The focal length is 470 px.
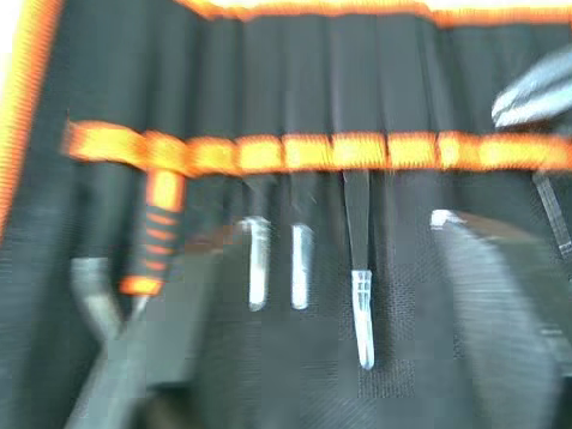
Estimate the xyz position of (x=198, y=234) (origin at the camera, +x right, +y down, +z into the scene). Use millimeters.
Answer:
(-25, 5, 139)

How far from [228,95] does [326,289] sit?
7.1 cm

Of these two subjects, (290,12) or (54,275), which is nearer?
(54,275)

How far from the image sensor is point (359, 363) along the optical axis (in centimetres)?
13.0

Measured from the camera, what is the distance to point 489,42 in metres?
0.167

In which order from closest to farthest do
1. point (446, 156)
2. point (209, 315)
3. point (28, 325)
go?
point (209, 315)
point (28, 325)
point (446, 156)

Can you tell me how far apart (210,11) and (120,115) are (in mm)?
62

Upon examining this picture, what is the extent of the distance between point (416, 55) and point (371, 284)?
0.271 ft

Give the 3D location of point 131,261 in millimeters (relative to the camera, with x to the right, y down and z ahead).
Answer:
(-42, 13, 132)

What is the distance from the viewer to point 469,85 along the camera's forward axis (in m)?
0.159

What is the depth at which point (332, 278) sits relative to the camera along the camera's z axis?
0.137 metres

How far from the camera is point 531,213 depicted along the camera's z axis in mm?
144

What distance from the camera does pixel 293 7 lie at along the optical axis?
0.175 metres

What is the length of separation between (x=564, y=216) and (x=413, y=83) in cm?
6.4

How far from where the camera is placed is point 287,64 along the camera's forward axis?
16.2 cm

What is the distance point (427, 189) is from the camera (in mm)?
143

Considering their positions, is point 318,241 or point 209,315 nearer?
point 209,315

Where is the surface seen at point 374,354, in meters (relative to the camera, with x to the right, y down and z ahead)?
(0.024, 0.038, 0.131)

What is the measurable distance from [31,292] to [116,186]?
0.035 metres

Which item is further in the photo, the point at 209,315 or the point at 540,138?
the point at 540,138

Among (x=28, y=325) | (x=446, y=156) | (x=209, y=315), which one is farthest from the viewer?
(x=446, y=156)

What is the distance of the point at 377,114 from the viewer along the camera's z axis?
0.152 m

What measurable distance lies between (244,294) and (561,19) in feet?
0.522
